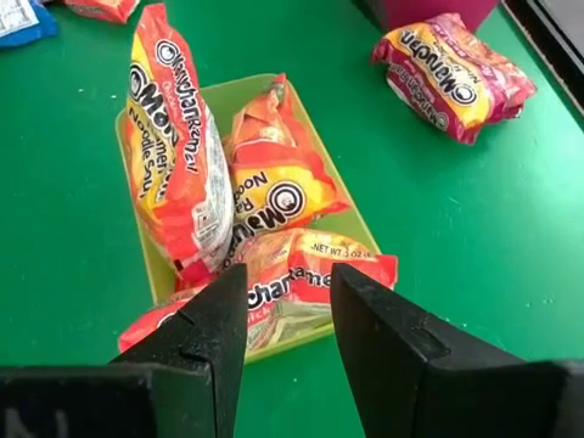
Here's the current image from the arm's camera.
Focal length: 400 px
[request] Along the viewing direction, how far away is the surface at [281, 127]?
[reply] It's about 26.0 centimetres away.
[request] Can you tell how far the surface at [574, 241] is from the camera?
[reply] The camera is 32.4 centimetres from the surface at [574, 241].
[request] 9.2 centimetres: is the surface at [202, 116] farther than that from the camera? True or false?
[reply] true
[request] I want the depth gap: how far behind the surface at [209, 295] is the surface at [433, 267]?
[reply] The gap is 21.9 centimetres.
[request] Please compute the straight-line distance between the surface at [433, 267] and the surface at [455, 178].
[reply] That's roughly 8.6 centimetres.
